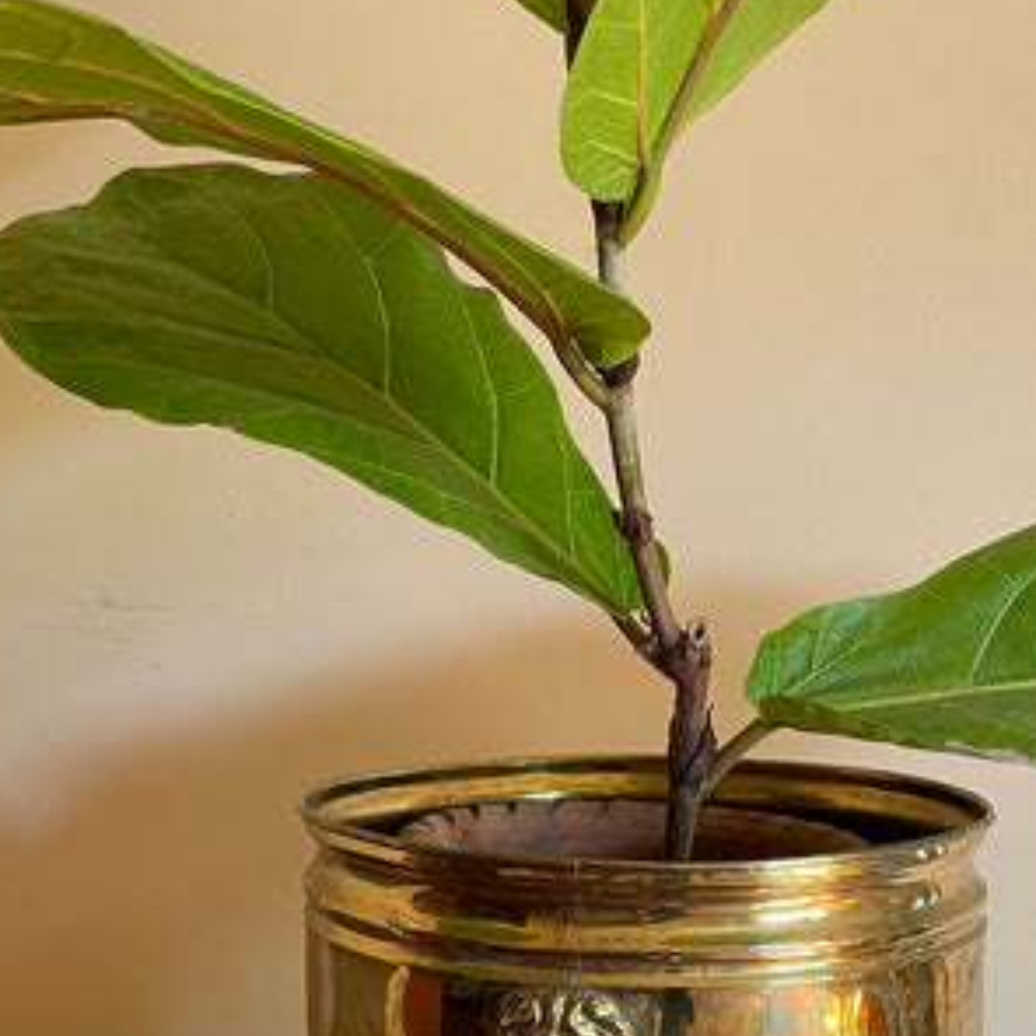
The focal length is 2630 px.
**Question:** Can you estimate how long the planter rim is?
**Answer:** 10.6 inches.

